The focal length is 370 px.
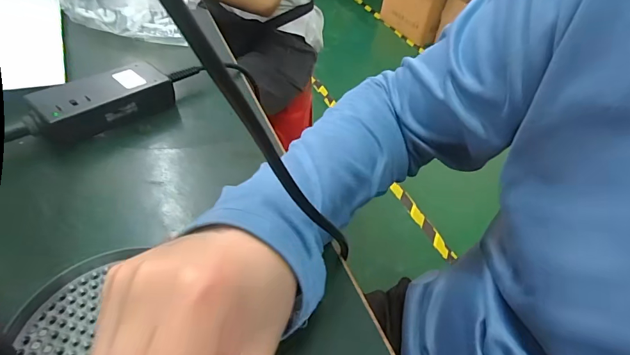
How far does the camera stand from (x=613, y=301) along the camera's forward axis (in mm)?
186

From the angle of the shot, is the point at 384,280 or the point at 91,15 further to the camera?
the point at 384,280

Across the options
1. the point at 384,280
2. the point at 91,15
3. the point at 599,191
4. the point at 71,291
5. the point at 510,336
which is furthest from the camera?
the point at 384,280

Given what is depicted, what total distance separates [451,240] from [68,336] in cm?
127.5

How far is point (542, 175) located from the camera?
0.733ft

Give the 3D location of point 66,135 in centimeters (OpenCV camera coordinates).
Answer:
(-21.9, -3.7, 32.8)

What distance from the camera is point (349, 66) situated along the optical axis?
7.265 ft

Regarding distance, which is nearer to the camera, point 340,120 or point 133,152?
point 340,120

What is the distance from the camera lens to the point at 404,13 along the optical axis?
8.067ft

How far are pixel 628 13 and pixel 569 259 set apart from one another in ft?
0.416

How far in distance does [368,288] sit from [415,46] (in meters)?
1.937

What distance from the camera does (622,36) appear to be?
17.5 centimetres

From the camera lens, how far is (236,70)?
0.452 meters

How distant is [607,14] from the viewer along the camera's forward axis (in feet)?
0.588

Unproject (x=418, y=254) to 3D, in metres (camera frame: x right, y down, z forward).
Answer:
(0.366, 0.271, 1.312)

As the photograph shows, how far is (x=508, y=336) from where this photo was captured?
0.252 meters

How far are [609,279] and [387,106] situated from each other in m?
0.199

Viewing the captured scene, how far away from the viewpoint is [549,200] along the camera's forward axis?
0.722 feet

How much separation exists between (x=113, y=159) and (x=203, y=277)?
0.853ft

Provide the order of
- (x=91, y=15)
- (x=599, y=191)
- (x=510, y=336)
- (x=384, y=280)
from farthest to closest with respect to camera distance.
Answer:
(x=384, y=280) → (x=91, y=15) → (x=510, y=336) → (x=599, y=191)

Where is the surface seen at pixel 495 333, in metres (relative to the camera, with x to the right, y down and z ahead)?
(0.126, 0.109, 0.259)

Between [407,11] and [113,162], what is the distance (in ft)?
8.166

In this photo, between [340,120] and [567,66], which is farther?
[340,120]
